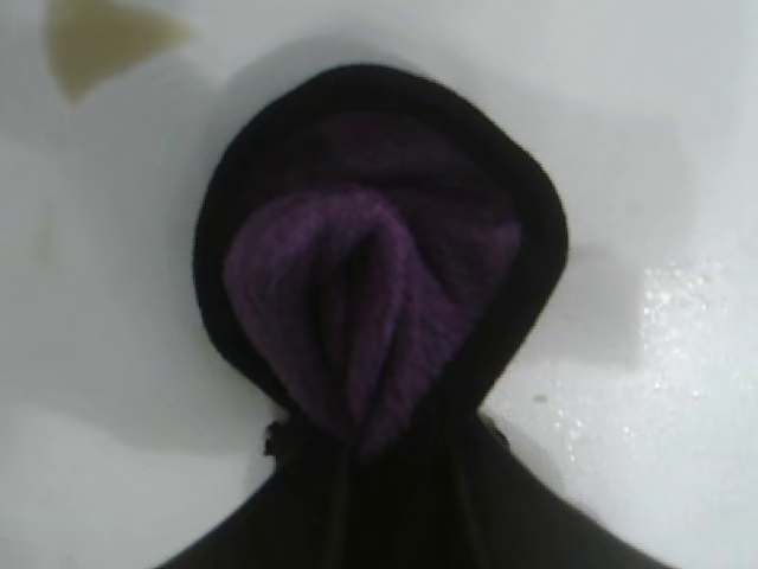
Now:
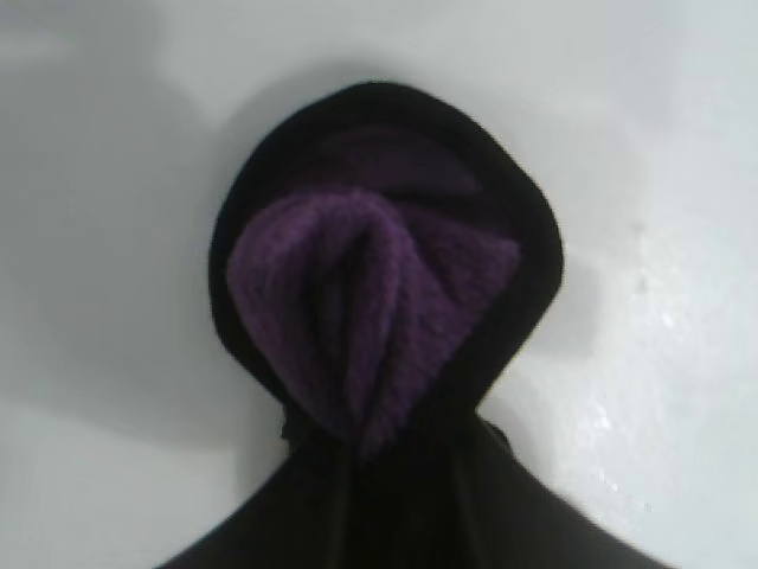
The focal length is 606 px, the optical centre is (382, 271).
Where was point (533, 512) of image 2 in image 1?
on the gripper
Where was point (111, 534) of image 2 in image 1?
hidden
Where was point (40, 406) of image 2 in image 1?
[222, 389]
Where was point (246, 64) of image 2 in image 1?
[510, 46]
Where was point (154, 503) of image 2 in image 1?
hidden
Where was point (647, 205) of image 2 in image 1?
out of view
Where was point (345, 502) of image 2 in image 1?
on the gripper
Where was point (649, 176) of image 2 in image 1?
out of view
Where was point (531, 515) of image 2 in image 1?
on the gripper
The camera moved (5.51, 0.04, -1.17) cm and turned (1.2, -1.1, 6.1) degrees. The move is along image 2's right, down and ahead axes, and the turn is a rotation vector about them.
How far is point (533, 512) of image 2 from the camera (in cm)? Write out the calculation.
Same point in image 1: it moves with the camera, so can't triangulate
Estimated depth ≈ 7.4 cm
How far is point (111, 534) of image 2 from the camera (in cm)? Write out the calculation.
Same point in image 1: hidden, so can't triangulate
Estimated depth ≈ 16.3 cm
